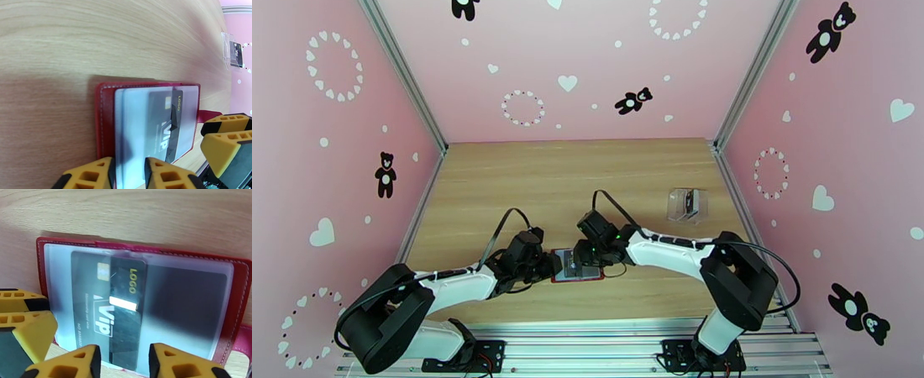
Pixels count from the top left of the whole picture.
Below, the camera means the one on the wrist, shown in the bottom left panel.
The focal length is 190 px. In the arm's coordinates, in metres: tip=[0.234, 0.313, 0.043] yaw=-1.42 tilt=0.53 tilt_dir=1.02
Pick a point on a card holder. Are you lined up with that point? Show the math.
Card holder: pixel (244, 296)
Spot straight below the gripper: (145, 327)
Error right in the picture ~ 0.060 m
Error up in the picture ~ 0.025 m
Picture right, in the arm's axes = (cos(yaw), sin(yaw)) = (cos(-1.42), sin(-1.42)) = (0.150, -0.989)
Picture up, in the arm's axes = (-sin(yaw), cos(yaw)) = (0.989, 0.150)
Move = error right * picture right + error up * picture up = 0.060 * (0.150, -0.989) + 0.025 * (0.989, 0.150) = (0.034, -0.056) m
Goal = tip + move = (0.234, 0.313) + (0.034, -0.056) = (0.268, 0.257) m
Distance to move = sqrt(0.034**2 + (-0.056)**2) = 0.066 m
Lined up (within 0.02 m)? 0.066 >= 0.02, so no
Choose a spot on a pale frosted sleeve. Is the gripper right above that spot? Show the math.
Pale frosted sleeve: pixel (189, 309)
Spot straight below the gripper: (145, 327)
Error right in the picture ~ 0.027 m
Error up in the picture ~ 0.016 m
Picture right, in the arm's axes = (cos(yaw), sin(yaw)) = (cos(-1.42), sin(-1.42)) = (0.150, -0.989)
Picture up, in the arm's axes = (-sin(yaw), cos(yaw)) = (0.989, 0.150)
Move = error right * picture right + error up * picture up = 0.027 * (0.150, -0.989) + 0.016 * (0.989, 0.150) = (0.020, -0.024) m
Goal = tip + move = (0.234, 0.313) + (0.020, -0.024) = (0.254, 0.289) m
Distance to move = sqrt(0.020**2 + (-0.024)**2) = 0.031 m
Lined up (within 0.02 m)? 0.031 >= 0.02, so no
